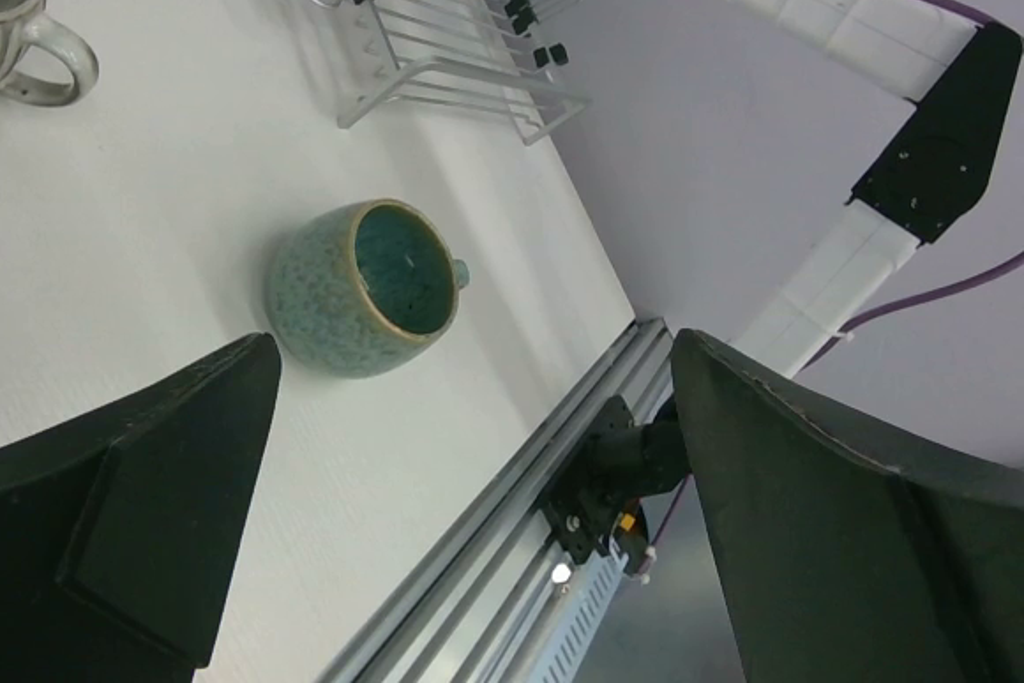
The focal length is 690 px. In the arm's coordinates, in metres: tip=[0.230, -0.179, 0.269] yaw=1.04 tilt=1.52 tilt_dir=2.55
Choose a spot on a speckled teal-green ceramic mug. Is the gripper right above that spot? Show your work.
Speckled teal-green ceramic mug: pixel (339, 302)
Where the gripper would land: (35, 541)
Offset right in the picture ≈ 0.089 m
Offset up in the picture ≈ 0.132 m
Picture right, in the arm's axes = (cos(yaw), sin(yaw)) = (cos(1.04), sin(1.04)) = (0.506, 0.862)
Picture up, in the arm's axes = (-sin(yaw), cos(yaw)) = (-0.862, 0.506)
Move = offset right × picture right + offset up × picture up = 0.089 × (0.506, 0.862) + 0.132 × (-0.862, 0.506) = (-0.069, 0.144) m
Goal = tip + move = (0.230, -0.179) + (-0.069, 0.144) = (0.161, -0.035) m
Distance to move = √((-0.069)² + 0.144²) = 0.160 m
Lined up (within 0.02 m)? 0.160 ≥ 0.02, so no
